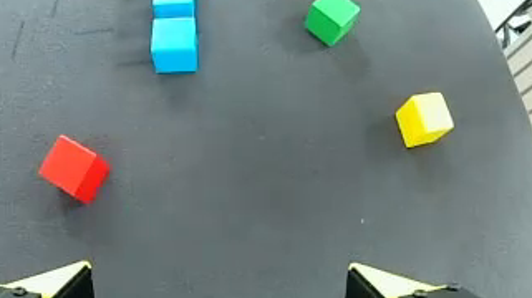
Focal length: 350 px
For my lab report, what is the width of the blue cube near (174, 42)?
3.1 cm
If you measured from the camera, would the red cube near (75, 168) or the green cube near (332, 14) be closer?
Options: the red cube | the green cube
the red cube
